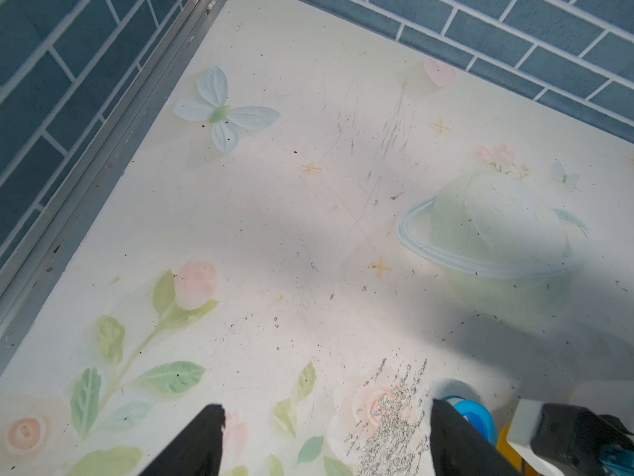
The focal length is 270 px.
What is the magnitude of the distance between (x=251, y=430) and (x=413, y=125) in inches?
15.13

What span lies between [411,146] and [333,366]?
0.904 ft

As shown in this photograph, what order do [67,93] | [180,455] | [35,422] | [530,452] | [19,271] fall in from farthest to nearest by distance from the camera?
[67,93] → [19,271] → [35,422] → [530,452] → [180,455]

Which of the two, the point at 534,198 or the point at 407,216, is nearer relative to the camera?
the point at 407,216

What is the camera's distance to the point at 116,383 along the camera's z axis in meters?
0.228

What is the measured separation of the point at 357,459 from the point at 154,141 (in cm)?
37.1

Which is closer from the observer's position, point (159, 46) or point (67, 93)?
point (67, 93)

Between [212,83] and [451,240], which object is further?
[212,83]

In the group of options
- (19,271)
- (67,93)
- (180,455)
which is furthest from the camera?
(67,93)

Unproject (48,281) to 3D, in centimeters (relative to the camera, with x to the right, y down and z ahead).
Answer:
(-25.2, 3.9, 25.7)

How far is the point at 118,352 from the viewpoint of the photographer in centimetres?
23.7

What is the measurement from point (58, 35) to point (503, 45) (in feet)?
1.808

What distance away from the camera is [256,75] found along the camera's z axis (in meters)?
0.362

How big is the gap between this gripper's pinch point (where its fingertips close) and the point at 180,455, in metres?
0.046

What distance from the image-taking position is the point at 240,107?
0.342 meters

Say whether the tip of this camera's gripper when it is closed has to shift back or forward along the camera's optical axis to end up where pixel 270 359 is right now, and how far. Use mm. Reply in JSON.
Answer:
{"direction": "forward", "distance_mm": 157}

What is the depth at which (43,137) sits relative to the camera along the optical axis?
29.6cm

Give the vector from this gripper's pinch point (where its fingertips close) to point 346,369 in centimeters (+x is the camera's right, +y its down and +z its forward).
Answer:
(2.6, 6.6, 16.2)

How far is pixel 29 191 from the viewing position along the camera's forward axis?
11.61 inches

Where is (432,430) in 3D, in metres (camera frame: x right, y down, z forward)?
(0.039, 0.062, 0.086)

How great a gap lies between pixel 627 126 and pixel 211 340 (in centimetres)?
68.6

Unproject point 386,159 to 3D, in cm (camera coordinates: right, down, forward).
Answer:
(9.0, -9.2, 34.5)

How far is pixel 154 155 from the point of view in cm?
30.5

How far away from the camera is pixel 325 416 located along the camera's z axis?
238 mm

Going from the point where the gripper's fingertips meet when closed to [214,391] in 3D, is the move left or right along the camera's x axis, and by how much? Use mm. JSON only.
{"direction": "left", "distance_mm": 94}

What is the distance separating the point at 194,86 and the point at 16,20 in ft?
0.466

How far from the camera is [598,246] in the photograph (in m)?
0.347
